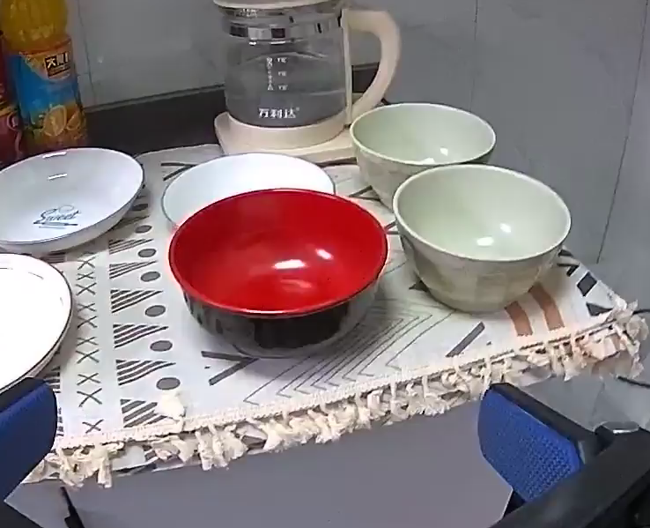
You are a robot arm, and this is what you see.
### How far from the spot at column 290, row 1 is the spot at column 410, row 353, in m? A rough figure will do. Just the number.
0.39

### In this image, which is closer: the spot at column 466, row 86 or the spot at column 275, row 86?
spot at column 275, row 86

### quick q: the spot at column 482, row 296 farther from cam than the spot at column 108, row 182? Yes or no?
no

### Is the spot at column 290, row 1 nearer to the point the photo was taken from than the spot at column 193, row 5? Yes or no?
yes

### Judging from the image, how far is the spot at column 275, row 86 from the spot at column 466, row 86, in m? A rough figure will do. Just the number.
0.43

